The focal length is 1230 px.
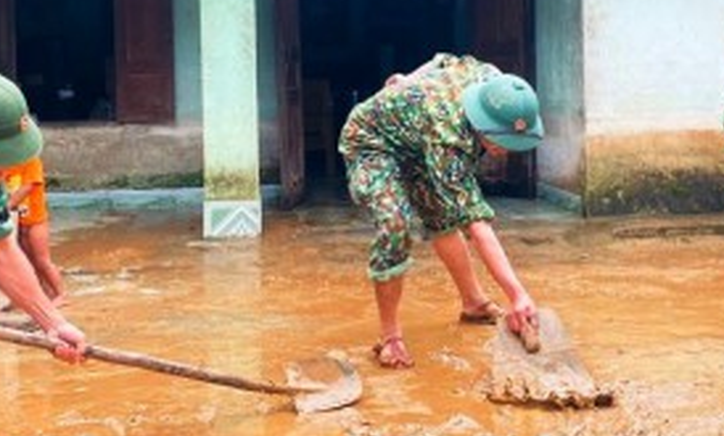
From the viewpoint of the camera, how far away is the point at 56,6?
10.8 meters

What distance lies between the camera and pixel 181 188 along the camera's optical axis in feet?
34.8

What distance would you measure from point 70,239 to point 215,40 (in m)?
1.65

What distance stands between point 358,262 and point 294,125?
101 inches

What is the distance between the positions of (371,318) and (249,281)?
1269mm

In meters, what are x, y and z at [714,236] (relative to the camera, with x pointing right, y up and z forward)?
(2.37, -0.13, 8.13)

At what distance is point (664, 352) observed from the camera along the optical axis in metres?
4.78

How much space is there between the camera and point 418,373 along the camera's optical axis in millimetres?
4578

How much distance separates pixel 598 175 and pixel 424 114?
14.6 feet

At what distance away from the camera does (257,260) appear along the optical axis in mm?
7482

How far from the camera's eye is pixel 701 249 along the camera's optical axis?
24.9ft

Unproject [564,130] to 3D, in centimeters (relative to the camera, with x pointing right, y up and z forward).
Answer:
(153, 66, 919)

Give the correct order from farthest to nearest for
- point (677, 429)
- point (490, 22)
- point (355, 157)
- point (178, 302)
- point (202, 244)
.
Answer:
point (490, 22)
point (202, 244)
point (178, 302)
point (355, 157)
point (677, 429)

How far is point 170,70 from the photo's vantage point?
34.2ft

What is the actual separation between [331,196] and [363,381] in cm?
614

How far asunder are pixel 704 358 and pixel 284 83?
211 inches

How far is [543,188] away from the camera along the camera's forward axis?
389 inches

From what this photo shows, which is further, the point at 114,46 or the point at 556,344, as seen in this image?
the point at 114,46

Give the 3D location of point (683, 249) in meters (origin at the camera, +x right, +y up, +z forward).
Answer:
(2.01, -0.20, 7.60)

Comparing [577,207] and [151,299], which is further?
[577,207]

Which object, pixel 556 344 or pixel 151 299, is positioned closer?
pixel 556 344

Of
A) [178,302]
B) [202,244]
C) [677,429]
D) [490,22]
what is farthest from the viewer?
[490,22]

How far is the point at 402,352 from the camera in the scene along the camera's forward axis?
472 centimetres
